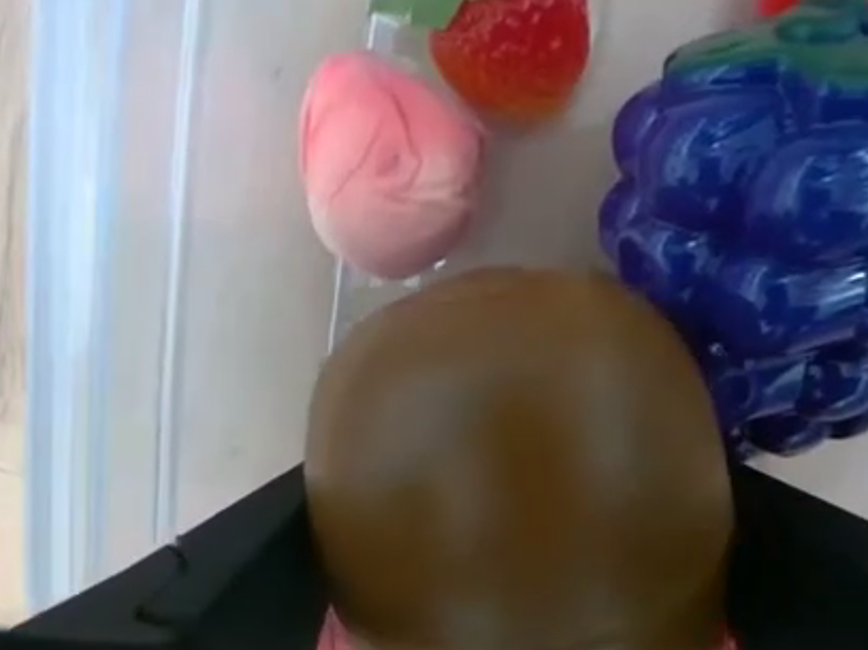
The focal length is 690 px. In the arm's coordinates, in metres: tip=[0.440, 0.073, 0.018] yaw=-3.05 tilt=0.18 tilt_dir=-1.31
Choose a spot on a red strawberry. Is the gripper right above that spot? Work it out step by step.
Red strawberry: at (508, 35)
Going straight down, the gripper lands at: (523, 490)
Offset right in the picture ~ -0.003 m
Offset up in the picture ~ 0.067 m
Picture right, in the arm's axes = (cos(yaw), sin(yaw)) = (cos(-3.05), sin(-3.05)) = (-0.996, -0.091)
Picture up, in the arm's axes = (-sin(yaw), cos(yaw)) = (0.091, -0.996)
Move = offset right * picture right + offset up * picture up = -0.003 * (-0.996, -0.091) + 0.067 * (0.091, -0.996) = (0.009, -0.066) m
New position = tip + move = (0.440, 0.073) + (0.009, -0.066) = (0.449, 0.007) m
Length of the move = sqrt(0.009**2 + (-0.066)**2) = 0.067 m
Lined up (within 0.02 m)? 0.067 >= 0.02, so no
